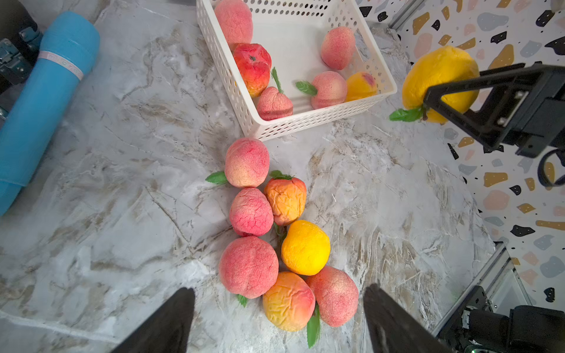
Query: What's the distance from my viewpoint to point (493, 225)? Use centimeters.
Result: Around 60.1 centimeters.
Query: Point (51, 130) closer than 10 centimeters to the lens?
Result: No
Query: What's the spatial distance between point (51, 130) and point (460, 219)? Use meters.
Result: Roughly 0.819 meters in a straight line.
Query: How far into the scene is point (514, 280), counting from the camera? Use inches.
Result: Roughly 22.4 inches from the viewpoint.
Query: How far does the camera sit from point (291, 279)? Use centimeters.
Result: The depth is 25.4 centimeters.
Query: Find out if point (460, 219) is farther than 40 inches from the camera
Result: No
